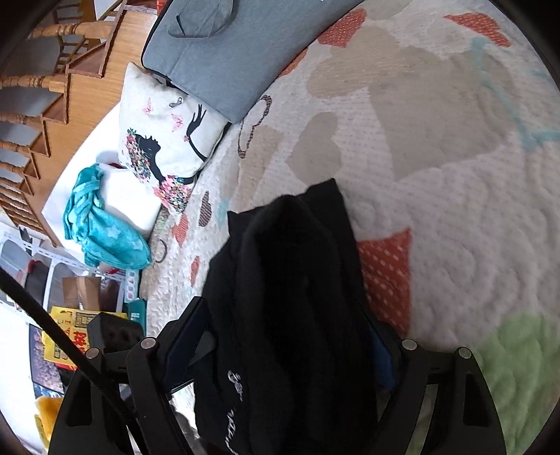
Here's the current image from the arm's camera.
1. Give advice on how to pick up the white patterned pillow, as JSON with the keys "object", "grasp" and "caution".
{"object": "white patterned pillow", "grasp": "pinch a corner or edge and lift slowly", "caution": "avoid snagging the fabric or pulling the cover beneath it"}
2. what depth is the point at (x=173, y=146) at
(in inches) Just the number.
16.1
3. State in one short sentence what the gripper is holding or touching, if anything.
The gripper is touching a bunched-up piece of dark fabric.
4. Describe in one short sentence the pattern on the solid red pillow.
There is no solid red pillow; the patterned one is white with pink and black designs.
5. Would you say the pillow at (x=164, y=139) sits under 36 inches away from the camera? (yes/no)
yes
